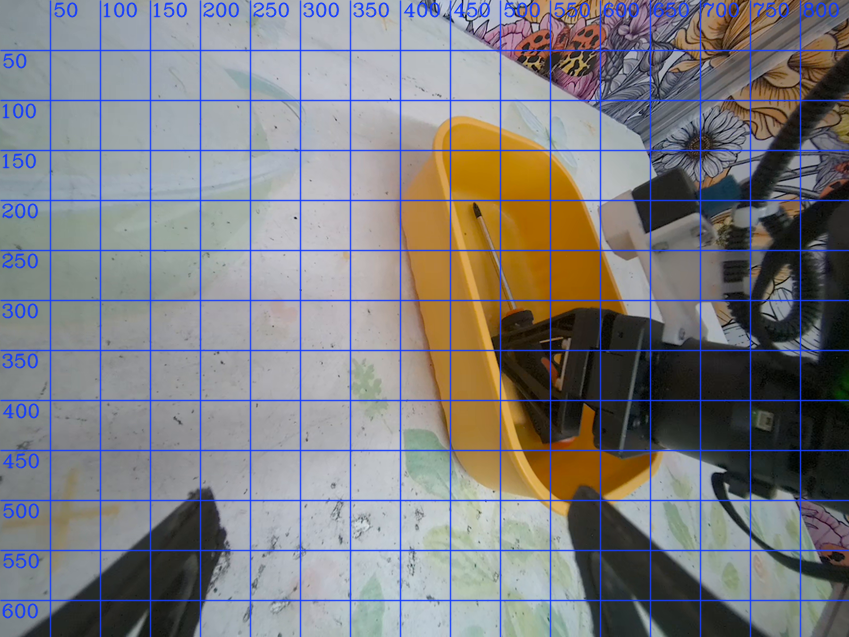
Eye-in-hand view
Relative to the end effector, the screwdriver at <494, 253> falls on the right.
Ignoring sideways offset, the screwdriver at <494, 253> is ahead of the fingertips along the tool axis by 249 mm.
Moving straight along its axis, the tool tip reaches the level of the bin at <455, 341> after 129 mm.
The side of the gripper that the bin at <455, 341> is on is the right.
